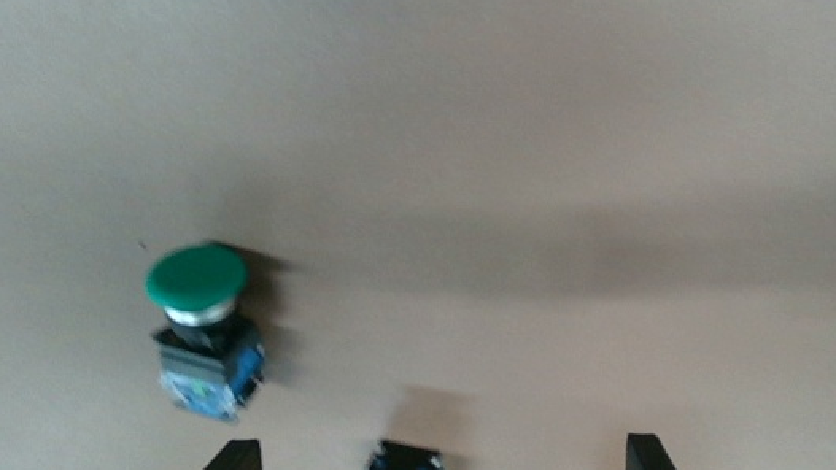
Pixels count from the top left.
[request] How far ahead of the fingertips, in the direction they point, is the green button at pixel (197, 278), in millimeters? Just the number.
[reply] 91
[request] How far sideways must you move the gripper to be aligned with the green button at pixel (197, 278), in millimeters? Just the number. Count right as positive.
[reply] -109
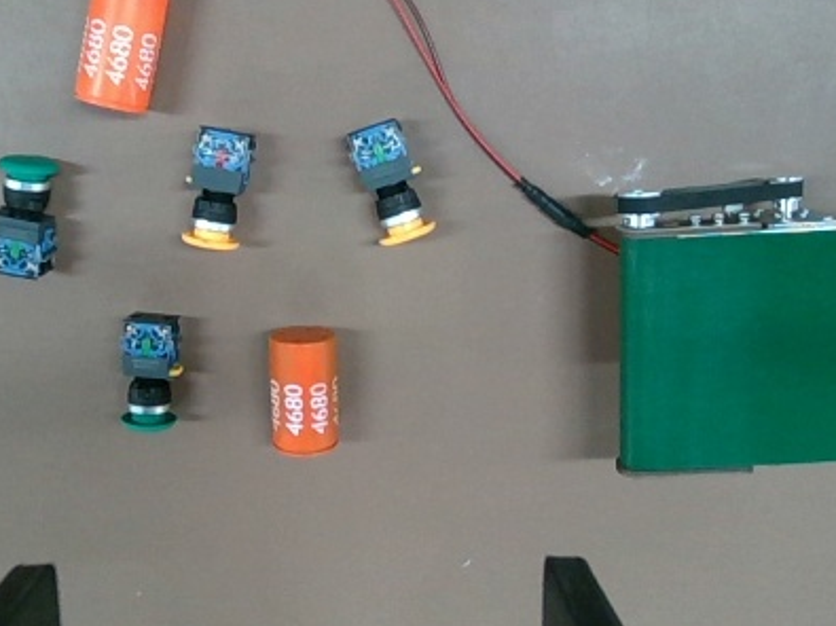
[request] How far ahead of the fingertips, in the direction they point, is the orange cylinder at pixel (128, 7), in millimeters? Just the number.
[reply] 347
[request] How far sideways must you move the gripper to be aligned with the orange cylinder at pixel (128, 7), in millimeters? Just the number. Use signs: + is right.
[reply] -129
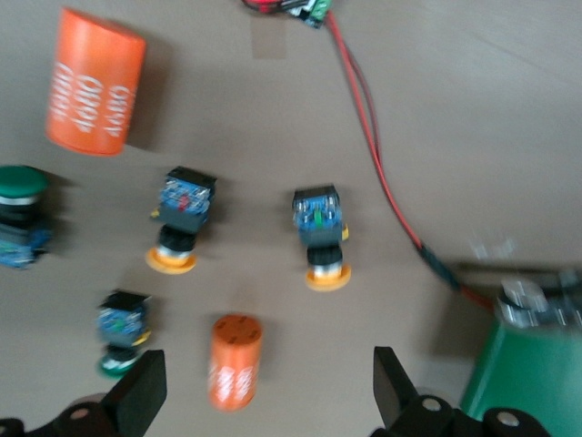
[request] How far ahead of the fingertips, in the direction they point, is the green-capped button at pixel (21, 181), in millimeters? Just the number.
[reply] 109
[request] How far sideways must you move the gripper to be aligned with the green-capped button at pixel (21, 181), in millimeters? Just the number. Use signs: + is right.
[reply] -197
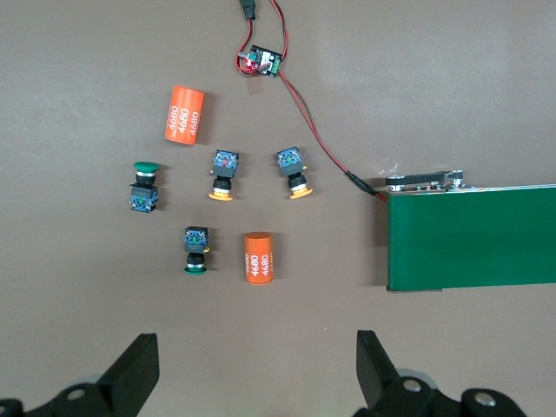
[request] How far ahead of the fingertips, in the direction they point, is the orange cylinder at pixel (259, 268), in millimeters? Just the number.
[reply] 377
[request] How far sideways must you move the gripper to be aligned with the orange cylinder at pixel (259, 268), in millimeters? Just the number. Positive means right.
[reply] -25
